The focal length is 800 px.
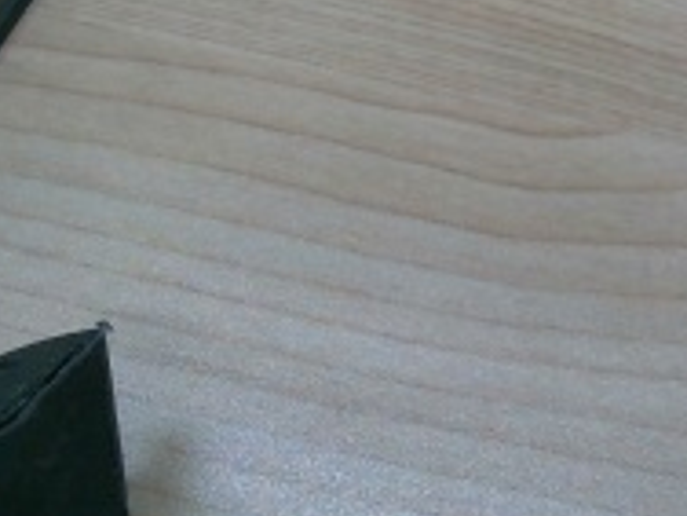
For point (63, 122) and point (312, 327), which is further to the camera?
point (63, 122)

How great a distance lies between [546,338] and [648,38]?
0.06 metres

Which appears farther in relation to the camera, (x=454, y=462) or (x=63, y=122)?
(x=63, y=122)

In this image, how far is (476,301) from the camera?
106 millimetres

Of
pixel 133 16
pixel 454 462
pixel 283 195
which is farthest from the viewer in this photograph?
pixel 133 16

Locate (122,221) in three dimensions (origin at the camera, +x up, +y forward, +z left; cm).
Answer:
(0.5, 11.9, 3.1)

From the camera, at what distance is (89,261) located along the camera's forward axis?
0.12 metres

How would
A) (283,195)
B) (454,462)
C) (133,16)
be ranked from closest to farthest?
(454,462), (283,195), (133,16)

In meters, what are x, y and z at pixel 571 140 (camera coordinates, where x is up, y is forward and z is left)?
(0.018, 0.118, -0.035)

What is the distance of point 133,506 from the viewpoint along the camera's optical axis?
0.320 ft

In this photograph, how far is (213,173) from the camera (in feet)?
0.40

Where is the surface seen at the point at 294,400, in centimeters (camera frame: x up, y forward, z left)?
(-1.8, 10.2, 0.6)

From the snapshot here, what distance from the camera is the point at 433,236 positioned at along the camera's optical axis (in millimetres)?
112

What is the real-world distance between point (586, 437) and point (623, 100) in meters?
0.06

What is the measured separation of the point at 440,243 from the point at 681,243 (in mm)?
34

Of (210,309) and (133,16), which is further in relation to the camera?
(133,16)

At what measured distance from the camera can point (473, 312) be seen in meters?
0.10

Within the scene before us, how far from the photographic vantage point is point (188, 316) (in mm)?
110

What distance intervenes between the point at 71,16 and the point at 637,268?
0.332 ft

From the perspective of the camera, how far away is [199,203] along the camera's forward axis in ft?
0.39

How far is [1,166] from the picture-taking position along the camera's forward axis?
0.13 meters

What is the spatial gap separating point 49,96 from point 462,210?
0.07 meters

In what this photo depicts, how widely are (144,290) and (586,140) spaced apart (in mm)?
68
